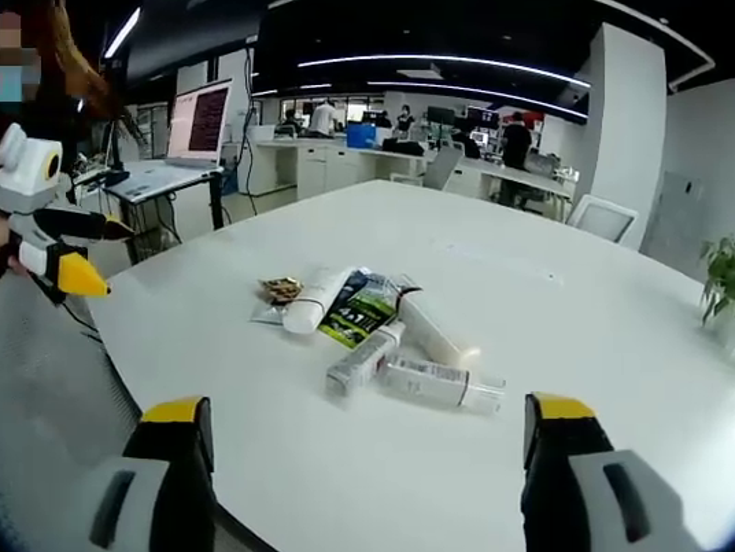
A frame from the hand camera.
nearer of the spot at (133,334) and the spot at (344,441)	The spot at (344,441).
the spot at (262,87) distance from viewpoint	4633 mm.
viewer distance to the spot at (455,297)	429 mm.
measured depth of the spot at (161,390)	230 mm.
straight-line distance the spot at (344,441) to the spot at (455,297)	283 mm.
